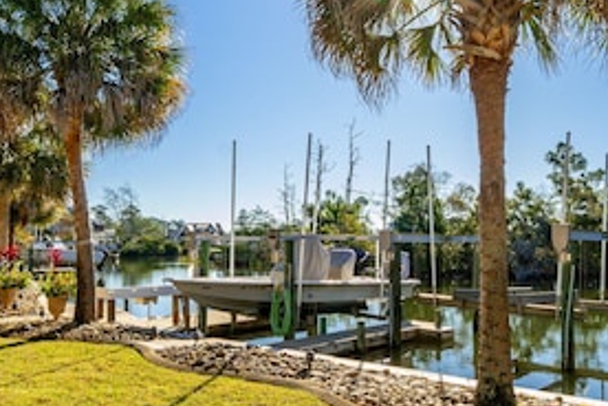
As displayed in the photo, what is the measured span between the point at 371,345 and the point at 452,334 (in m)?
2.61

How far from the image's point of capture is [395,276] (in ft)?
38.0

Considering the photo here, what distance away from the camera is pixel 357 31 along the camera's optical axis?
564 centimetres

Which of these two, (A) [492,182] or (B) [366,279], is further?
(B) [366,279]

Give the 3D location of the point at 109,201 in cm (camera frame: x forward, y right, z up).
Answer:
(7151, -2265, -21)

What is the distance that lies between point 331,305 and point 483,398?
8.40 metres

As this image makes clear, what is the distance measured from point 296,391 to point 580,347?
29.2 feet

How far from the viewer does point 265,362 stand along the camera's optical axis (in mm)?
7337

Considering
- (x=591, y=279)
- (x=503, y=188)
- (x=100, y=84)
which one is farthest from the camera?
(x=591, y=279)

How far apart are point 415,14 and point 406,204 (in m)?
26.3

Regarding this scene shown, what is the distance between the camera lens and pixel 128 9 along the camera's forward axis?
34.4 ft

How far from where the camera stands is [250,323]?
14.0 meters

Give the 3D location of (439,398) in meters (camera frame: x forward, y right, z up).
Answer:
(5.56, 1.36, -1.95)

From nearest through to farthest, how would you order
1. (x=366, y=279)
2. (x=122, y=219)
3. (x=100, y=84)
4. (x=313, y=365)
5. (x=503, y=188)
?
1. (x=503, y=188)
2. (x=313, y=365)
3. (x=100, y=84)
4. (x=366, y=279)
5. (x=122, y=219)

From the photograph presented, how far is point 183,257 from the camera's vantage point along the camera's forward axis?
183ft

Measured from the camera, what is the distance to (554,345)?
12784mm

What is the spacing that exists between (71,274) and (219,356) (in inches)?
241

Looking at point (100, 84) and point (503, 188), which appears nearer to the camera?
point (503, 188)

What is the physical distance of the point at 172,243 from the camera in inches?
2256

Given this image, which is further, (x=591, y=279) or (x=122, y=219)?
(x=122, y=219)

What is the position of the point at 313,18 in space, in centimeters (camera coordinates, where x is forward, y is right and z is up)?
(605, 13, 183)

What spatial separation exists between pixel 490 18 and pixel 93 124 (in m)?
7.60

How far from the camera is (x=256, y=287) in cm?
1216
